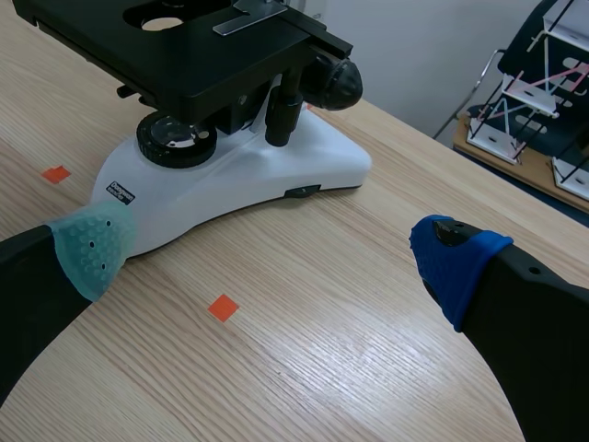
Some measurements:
Q: Which is closest to the camera between the spot at pixel (93, 169) and the spot at pixel (566, 379)? Answer in a sentence.
A: The spot at pixel (566, 379) is in front.
Q: Would you say the spot at pixel (146, 81) sits under 100 millimetres away from the camera? (yes/no)
A: no
Q: camera to the spot at pixel (71, 199) distance pls
In millimeters, please. Answer in a sentence.
A: That's 338 millimetres.
Q: The spot at pixel (389, 428) vs the spot at pixel (503, 106): is the first one farther from the camera? (yes/no)
A: no
Q: How far off is the spot at pixel (508, 354) from whoever took this picture (millimeters)? Answer in a sentence.
A: It's about 80 millimetres away.
Q: Can you estimate how far the spot at pixel (146, 81) is from the spot at pixel (389, 428) (millimeters)? Tell me briefly.
A: Roughly 295 millimetres.
